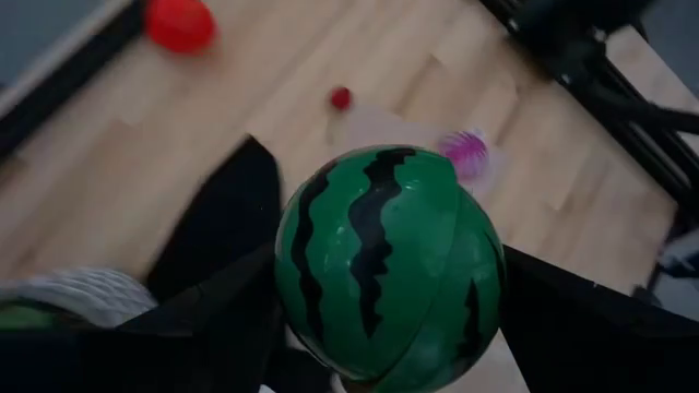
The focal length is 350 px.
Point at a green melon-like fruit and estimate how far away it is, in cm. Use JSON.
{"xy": [389, 268], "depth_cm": 7.5}
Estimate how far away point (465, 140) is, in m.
0.454
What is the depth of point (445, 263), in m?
0.076
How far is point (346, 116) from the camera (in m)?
0.411
